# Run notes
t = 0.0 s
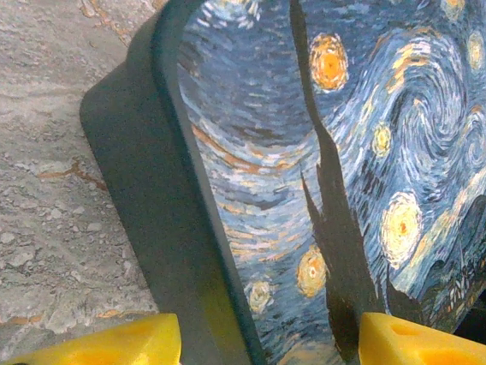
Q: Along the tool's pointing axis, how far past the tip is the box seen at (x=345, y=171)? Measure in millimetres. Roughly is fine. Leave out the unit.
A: 8
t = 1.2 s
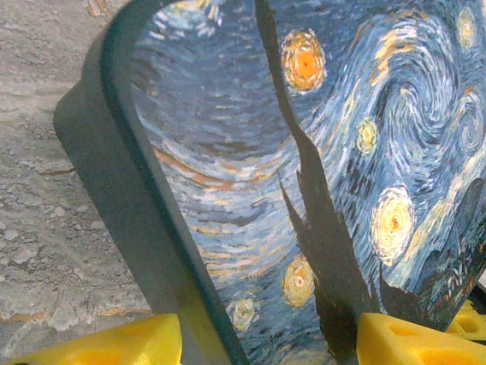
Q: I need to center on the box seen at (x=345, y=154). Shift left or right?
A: right
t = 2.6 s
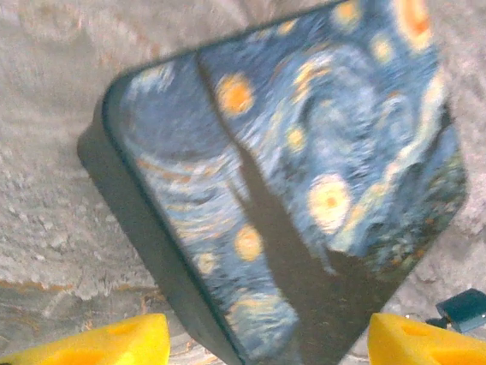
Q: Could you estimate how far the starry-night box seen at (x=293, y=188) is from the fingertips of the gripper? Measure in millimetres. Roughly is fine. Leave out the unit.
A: 51
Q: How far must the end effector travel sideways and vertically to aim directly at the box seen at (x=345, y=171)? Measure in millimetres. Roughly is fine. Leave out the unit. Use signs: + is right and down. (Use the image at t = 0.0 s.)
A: 18, -44
